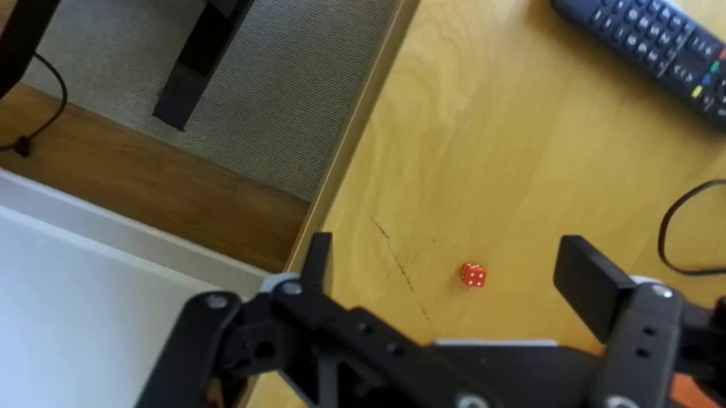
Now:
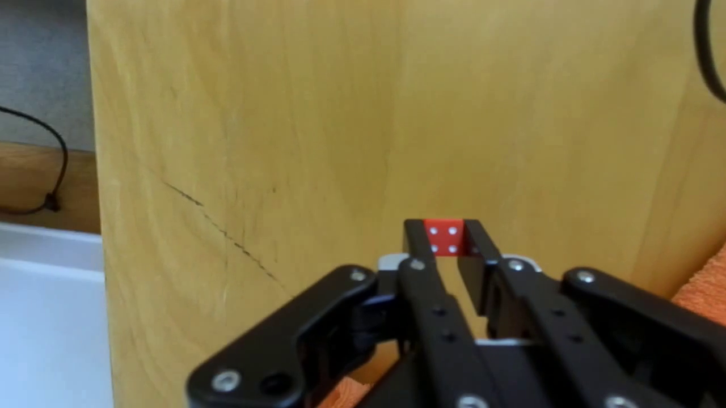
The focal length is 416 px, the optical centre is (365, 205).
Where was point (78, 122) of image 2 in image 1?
[85, 79]
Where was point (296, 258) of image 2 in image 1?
[430, 282]
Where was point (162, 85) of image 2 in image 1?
[395, 167]
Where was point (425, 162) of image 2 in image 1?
[518, 248]
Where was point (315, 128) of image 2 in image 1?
[469, 214]
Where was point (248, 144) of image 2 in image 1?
[429, 212]
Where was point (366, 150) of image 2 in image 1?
[491, 233]
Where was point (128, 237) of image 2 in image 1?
[334, 245]
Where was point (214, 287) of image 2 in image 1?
[374, 287]
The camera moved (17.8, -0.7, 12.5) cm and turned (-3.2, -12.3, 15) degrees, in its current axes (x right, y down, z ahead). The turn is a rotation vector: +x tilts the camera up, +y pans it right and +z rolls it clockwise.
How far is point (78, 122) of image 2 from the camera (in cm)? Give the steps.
Same point in image 1: (85, 79)
Lens distortion: small
Corrected for the turn = (85, 79) rotated by (3.2, 12.3, -15) degrees = (174, 128)
Shift in x = 174 - 78 = 96 px
Pixels from centre = 174 - 365 = -191 px
Depth = (focal length × move right - pixels from centre × move ahead) / shift = (416 × 17.8 - (-191) × 12.5) / 96 = (7404.8 - (-2387.5)) / 96 = 9792.3 / 96 = 102.0 cm
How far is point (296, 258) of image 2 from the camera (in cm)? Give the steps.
Same point in image 1: (430, 282)
Lens distortion: small
Corrected for the turn = (430, 282) rotated by (3.2, 12.3, -15) degrees = (540, 230)
Shift in x = 540 - 296 = 244 px
Pixels from centre = 540 - 365 = 175 px
Depth = (focal length × move right - pixels from centre × move ahead) / shift = (416 × 17.8 - 175 × 12.5) / 244 = (7404.8 - 2187.5) / 244 = 5217.3 / 244 = 21.4 cm
